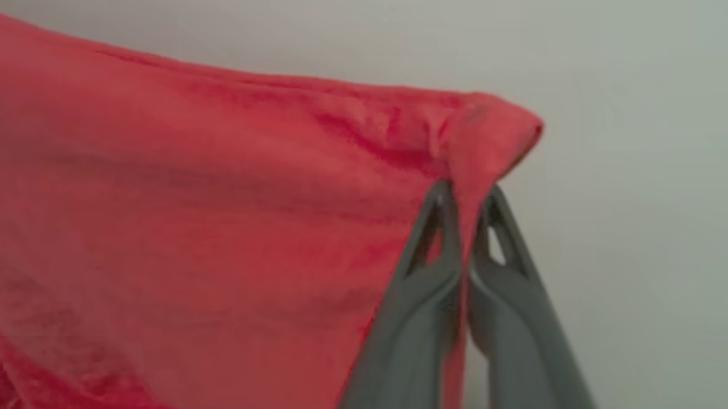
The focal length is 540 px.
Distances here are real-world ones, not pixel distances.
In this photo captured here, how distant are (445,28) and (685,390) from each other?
0.253m

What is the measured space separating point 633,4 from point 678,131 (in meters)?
0.055

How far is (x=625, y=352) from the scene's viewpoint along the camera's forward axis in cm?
28.0

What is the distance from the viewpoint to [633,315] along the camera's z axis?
25.9 cm

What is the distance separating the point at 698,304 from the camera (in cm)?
24.1

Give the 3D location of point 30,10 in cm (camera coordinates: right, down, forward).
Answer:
(-13.9, -8.2, 24.2)

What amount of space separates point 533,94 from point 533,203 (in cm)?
5.6

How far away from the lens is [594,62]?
178 millimetres

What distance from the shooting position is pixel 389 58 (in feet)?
0.666

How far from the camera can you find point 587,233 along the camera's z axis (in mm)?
233

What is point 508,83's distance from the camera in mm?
194

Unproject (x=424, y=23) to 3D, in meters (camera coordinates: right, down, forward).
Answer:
(0.022, -0.065, 0.189)

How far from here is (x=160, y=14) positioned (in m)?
0.222

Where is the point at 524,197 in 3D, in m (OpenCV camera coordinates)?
(0.071, -0.003, 0.230)

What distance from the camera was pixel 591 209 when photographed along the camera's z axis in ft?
0.730
